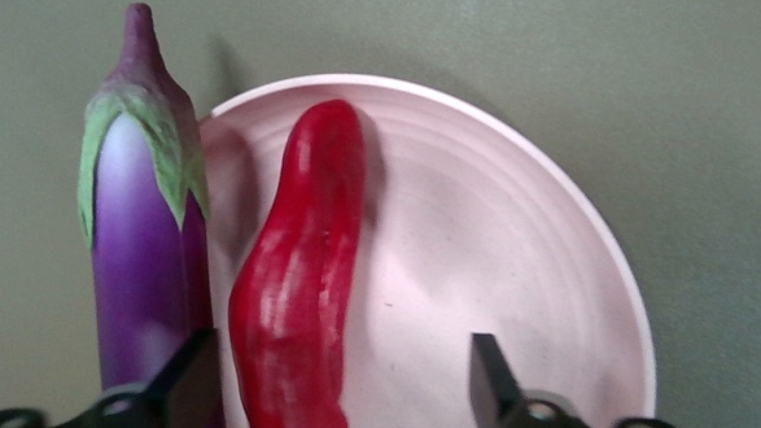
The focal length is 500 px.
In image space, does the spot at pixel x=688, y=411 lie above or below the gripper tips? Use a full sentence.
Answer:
In the image, the spot at pixel x=688, y=411 is below the gripper tips.
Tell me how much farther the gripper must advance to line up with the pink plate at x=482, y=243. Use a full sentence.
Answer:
The forward offset of the pink plate at x=482, y=243 from the gripper's fingertips along the gripper's pointing direction is 1.7 centimetres.
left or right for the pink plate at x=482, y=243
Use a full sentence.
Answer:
To grasp the pink plate at x=482, y=243, the jaws have to slide right.
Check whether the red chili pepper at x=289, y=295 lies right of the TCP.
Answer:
no
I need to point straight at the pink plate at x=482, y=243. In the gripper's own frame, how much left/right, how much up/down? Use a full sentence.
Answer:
The in-plane displacement from the gripper axis to the pink plate at x=482, y=243 amounts to 4.8 centimetres to the right and 3.8 centimetres up.
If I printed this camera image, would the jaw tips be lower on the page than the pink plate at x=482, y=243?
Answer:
Yes.
